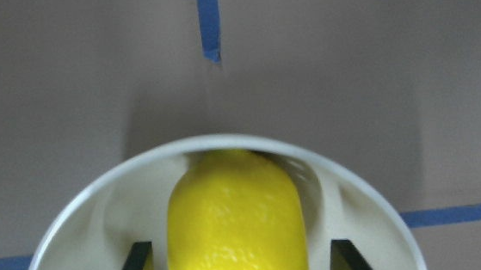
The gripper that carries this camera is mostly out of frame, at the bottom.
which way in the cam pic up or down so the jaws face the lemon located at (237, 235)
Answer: Go up to aim at the lemon located at (237, 235).
